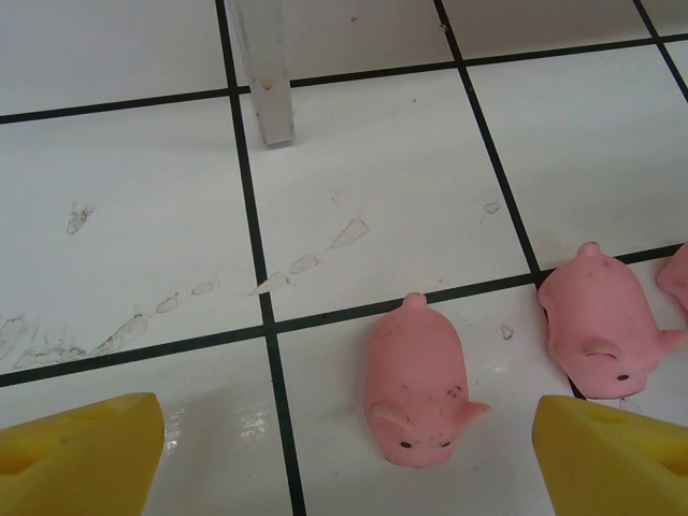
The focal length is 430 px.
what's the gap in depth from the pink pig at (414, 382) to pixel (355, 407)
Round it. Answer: ~0.02 meters.
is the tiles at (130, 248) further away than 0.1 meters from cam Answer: Yes.
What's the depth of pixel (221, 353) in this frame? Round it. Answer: ~0.14 meters.
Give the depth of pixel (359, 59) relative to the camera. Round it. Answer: ~0.18 meters.
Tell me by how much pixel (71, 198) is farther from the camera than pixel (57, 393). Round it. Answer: ~0.02 meters.
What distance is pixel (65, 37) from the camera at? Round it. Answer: ~0.18 meters.
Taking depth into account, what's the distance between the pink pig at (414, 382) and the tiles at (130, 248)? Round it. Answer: ~0.11 meters.
